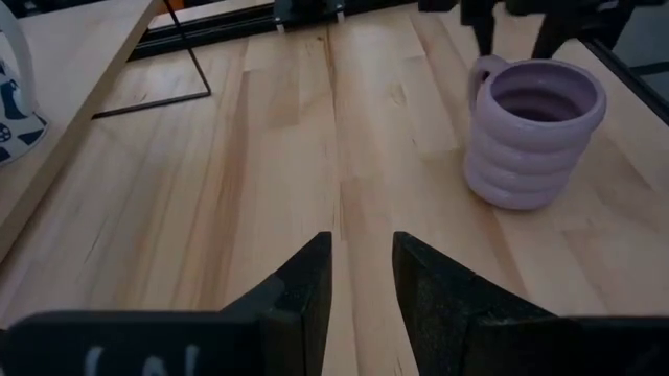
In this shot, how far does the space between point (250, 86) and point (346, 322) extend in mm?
377

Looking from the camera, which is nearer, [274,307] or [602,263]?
[274,307]

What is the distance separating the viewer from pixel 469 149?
0.299m

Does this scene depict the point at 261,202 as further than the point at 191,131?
No

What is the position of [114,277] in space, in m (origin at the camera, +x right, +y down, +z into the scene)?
(-0.220, 0.085, 0.332)

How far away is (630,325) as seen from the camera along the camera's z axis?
35 mm

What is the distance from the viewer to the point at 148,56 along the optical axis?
620mm

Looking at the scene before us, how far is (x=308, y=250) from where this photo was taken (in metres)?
0.091

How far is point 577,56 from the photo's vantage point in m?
0.424

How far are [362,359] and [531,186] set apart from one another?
7.46 inches

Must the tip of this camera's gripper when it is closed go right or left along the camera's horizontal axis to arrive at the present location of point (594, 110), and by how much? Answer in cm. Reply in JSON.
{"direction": "right", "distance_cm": 16.3}

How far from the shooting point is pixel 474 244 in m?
0.293

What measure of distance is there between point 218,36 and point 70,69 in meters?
0.347

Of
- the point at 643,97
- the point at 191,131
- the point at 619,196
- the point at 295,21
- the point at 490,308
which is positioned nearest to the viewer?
the point at 490,308

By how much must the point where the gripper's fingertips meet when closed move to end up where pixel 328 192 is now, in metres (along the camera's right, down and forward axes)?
(-0.019, -0.018, 0.245)

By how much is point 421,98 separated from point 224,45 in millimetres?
381

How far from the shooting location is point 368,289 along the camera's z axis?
284 mm

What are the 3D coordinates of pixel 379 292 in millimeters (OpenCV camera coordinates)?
(36, 85, 281)

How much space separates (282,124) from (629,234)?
0.370 m

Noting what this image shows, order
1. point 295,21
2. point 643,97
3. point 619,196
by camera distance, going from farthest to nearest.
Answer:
point 295,21 > point 643,97 > point 619,196

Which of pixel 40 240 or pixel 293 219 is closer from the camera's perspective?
pixel 293 219

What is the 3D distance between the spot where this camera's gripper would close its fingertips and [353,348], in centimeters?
17.9

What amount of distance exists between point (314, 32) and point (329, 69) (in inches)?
4.71

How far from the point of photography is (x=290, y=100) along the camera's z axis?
0.466 meters

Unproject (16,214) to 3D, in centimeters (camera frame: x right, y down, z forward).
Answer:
(-19.7, 1.4, 20.5)

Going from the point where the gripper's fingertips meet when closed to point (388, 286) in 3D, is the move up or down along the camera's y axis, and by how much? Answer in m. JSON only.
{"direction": "down", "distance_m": 0.061}

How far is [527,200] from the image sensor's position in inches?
11.07
